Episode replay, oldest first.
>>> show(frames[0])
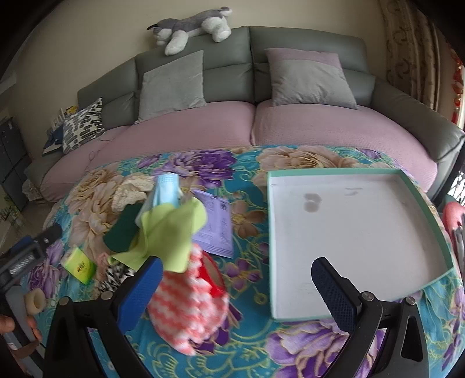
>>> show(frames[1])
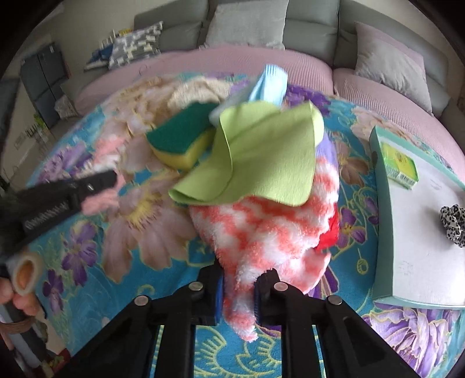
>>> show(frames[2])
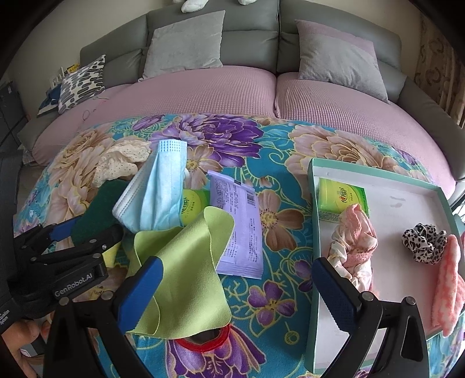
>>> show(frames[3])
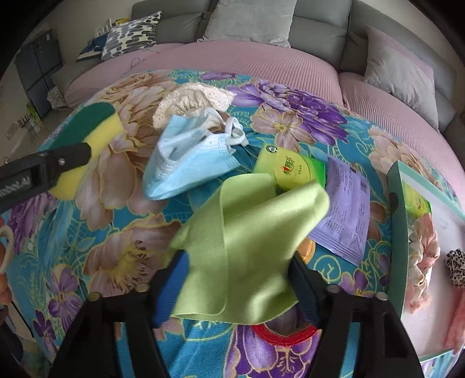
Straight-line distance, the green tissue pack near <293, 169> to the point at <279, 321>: 12.4 cm.
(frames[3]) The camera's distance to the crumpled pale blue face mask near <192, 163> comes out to 13.4 cm.
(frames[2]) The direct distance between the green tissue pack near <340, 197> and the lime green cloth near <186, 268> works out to 16.8 cm.
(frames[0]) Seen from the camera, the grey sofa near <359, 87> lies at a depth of 67.1 cm.
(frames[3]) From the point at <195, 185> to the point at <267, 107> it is 16.9 cm.
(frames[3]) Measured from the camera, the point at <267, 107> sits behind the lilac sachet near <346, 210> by 9.6 cm.
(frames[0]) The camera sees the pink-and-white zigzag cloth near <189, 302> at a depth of 15.8 cm.
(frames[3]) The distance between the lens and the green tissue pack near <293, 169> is 14.5 cm.
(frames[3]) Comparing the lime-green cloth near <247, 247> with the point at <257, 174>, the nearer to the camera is the lime-green cloth near <247, 247>.
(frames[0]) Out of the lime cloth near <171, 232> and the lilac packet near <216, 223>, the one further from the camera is the lilac packet.
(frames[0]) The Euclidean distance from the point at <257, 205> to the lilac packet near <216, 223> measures 8.0 cm.
